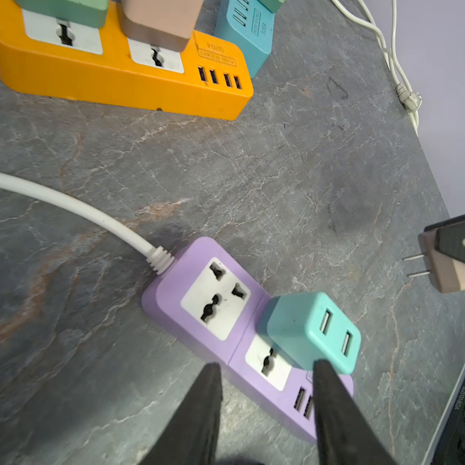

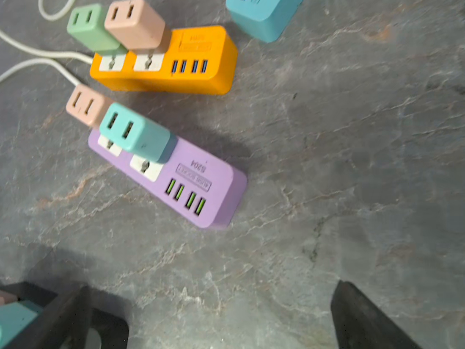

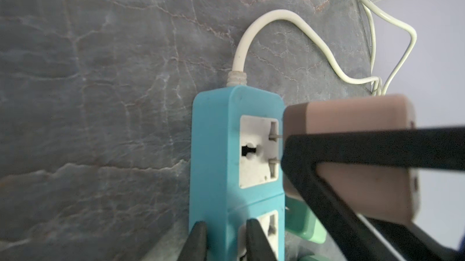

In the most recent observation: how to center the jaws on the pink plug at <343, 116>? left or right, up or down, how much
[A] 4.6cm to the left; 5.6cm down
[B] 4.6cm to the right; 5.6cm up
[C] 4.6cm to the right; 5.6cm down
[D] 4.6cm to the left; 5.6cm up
B
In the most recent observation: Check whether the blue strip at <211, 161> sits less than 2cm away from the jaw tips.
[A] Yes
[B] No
B
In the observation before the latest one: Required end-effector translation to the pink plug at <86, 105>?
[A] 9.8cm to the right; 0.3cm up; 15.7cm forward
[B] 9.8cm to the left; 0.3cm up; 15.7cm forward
B
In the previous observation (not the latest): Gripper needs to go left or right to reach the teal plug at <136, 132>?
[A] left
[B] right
A
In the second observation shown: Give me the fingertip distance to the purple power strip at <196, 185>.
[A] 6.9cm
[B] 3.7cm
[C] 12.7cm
C
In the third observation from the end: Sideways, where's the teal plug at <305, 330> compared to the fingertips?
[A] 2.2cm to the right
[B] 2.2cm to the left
A
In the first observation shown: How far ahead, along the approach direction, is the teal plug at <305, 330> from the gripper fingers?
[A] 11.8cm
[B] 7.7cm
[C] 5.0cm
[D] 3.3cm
D
